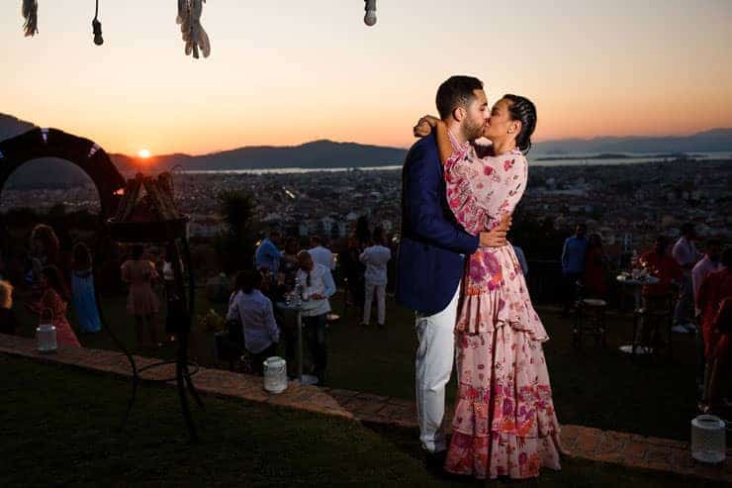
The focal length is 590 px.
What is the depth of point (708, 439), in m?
3.355
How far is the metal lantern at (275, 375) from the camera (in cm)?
465.6
